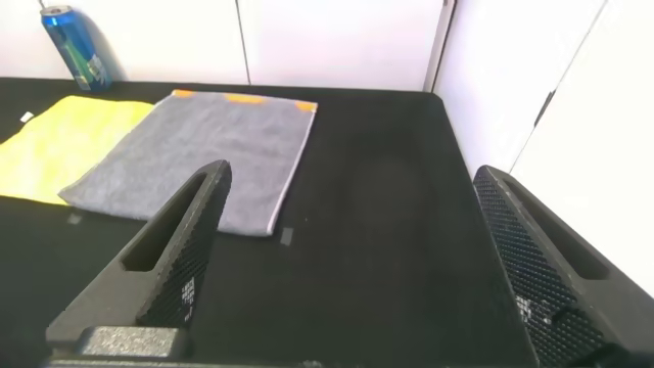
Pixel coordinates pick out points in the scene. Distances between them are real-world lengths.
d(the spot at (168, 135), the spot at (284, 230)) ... 325 millimeters
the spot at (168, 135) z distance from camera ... 625 millimeters
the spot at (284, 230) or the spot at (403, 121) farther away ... the spot at (403, 121)
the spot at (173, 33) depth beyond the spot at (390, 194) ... 183 millimeters
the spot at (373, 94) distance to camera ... 749 millimeters
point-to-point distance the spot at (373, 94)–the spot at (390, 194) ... 316 millimeters
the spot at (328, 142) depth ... 617 millimeters
